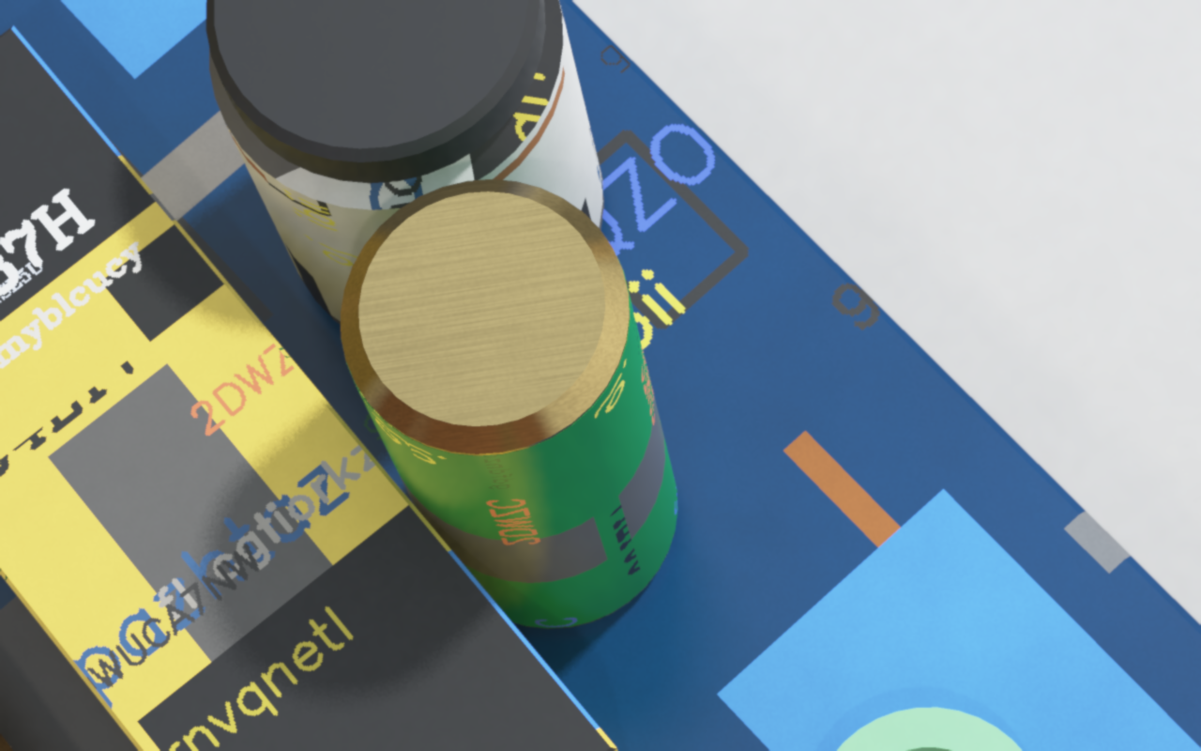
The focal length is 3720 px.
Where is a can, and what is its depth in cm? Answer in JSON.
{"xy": [515, 396], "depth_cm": 66.8}
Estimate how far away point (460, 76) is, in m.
0.71
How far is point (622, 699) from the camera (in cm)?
78.6
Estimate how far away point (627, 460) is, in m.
0.71
